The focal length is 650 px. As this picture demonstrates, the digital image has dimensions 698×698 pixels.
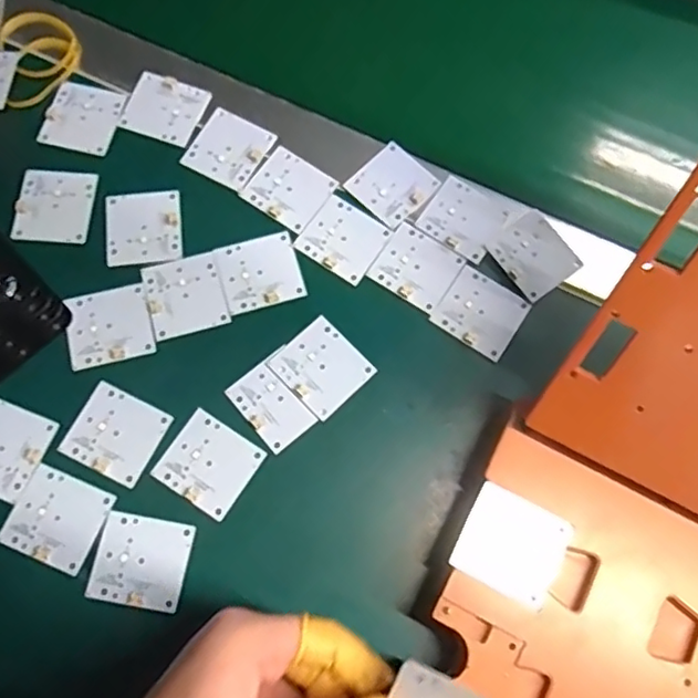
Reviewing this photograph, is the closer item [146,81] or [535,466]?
[535,466]

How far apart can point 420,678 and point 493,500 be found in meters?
0.101

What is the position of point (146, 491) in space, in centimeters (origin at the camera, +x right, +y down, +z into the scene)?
(-11.0, 7.8, 35.5)

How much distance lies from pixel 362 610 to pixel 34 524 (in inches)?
7.07

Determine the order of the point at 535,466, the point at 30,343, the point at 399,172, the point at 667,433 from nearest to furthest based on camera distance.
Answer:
the point at 667,433, the point at 535,466, the point at 30,343, the point at 399,172

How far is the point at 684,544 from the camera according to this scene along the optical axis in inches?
12.55

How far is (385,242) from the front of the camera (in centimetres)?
39.9

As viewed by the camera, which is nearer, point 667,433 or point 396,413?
point 667,433

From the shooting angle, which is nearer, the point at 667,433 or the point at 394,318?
the point at 667,433

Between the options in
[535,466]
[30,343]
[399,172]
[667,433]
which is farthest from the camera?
[399,172]

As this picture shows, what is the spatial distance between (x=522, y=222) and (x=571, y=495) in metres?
0.170

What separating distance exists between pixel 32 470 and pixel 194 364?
103mm

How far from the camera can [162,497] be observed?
0.354m

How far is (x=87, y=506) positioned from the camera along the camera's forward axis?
0.351 meters

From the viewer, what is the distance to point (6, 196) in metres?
0.396

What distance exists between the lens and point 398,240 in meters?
0.400

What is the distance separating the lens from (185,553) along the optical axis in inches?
13.61

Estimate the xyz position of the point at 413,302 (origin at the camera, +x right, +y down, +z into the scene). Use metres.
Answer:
(0.039, -0.028, 0.390)

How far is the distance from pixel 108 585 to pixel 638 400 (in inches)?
11.02

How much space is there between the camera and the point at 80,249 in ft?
1.293

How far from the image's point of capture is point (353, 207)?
40.6cm

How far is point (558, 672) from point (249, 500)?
0.175 metres

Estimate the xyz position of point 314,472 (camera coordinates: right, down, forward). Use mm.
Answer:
(-19, 69, 362)
